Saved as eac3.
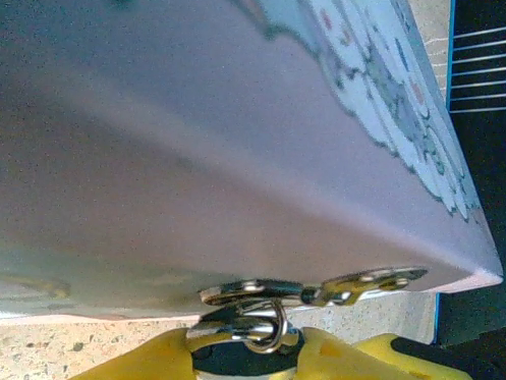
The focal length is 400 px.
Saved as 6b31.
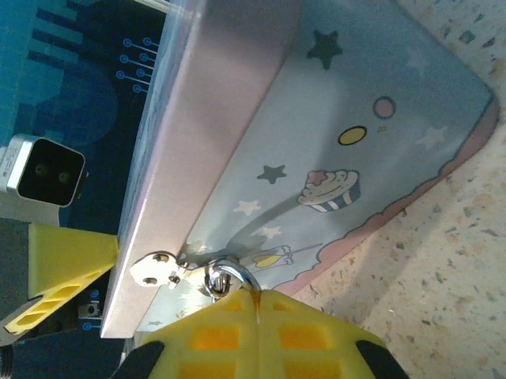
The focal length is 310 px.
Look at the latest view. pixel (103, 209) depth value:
27.0 in
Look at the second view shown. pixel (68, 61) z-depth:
25.4 in
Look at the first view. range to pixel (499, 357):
5.8 in
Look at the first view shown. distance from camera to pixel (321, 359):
2.9 in
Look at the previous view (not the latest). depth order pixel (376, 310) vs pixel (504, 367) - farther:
Pixel (376, 310)
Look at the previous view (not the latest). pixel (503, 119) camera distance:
22.6 in
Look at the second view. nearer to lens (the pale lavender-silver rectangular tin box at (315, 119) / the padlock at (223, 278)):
The pale lavender-silver rectangular tin box
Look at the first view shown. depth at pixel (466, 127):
23.7 in
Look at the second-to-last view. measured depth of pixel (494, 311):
22.9 in
